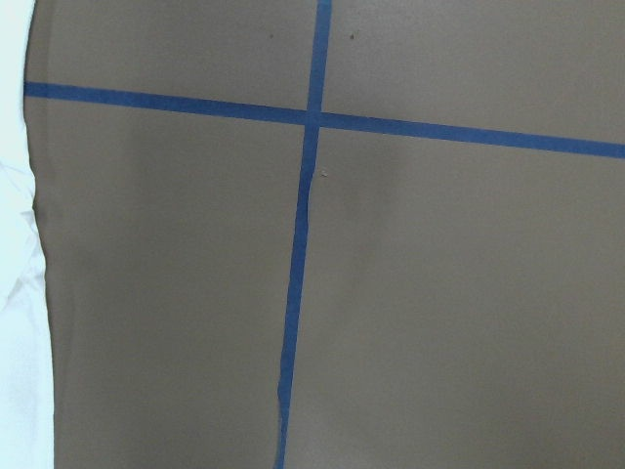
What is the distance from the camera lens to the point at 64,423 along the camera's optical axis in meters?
0.315

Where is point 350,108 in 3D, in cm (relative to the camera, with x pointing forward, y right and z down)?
(31.0, 2.5, -8.5)

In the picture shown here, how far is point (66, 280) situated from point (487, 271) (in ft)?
0.963

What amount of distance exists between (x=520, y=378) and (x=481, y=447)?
0.058 m

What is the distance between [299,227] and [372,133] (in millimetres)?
82

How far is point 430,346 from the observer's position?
0.323 m

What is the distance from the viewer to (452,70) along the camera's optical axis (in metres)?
0.311

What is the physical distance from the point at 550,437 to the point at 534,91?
250mm

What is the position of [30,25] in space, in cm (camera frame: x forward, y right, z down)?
(29.9, -18.8, -13.8)

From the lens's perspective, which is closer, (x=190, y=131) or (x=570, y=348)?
(x=190, y=131)

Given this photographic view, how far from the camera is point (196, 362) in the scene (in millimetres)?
316

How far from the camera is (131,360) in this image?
1.031 ft

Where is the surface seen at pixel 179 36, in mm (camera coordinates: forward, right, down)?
(303, -90, -132)

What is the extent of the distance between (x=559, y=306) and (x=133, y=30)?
353 millimetres

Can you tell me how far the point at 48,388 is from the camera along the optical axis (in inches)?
12.24

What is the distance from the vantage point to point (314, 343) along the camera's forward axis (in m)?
0.319

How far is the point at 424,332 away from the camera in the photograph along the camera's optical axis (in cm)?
32.2

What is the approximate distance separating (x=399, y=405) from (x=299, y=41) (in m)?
0.264

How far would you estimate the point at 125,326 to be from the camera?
313 millimetres

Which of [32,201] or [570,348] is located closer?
[32,201]

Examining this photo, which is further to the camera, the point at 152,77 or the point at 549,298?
the point at 549,298
